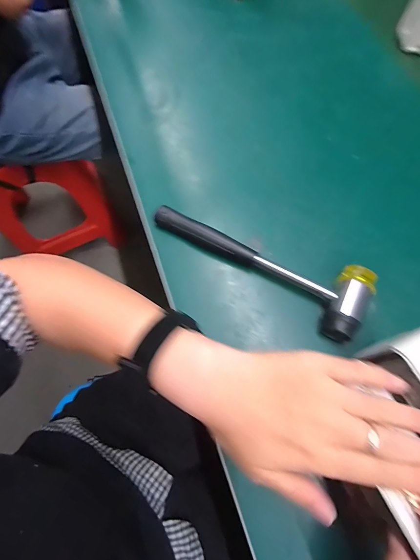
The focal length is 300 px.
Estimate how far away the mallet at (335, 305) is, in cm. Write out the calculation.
Edge pixels: (154, 221), (375, 288)
Physical size ≈ 26.3 cm
Size in the image = √((375 − 154)² + (288 − 221)²) = 231 px
Depth = focal length × physical size / size in the image = 300 × 26.3 / 231 = 34.2 cm
